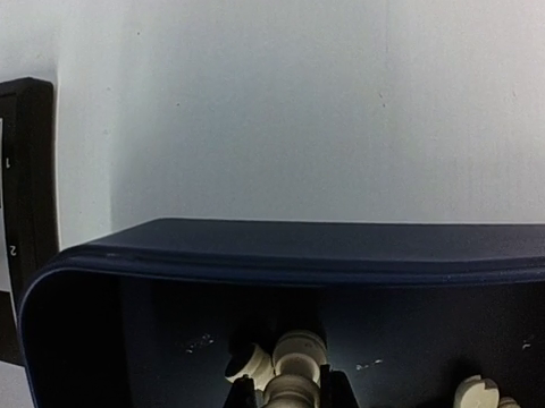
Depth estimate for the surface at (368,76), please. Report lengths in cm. 12 cm
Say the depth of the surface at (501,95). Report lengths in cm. 12 cm
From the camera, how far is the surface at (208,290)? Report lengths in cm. 13 cm
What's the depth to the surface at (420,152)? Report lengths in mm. 122 mm
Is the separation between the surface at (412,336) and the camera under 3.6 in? no
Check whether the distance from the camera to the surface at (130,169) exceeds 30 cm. no
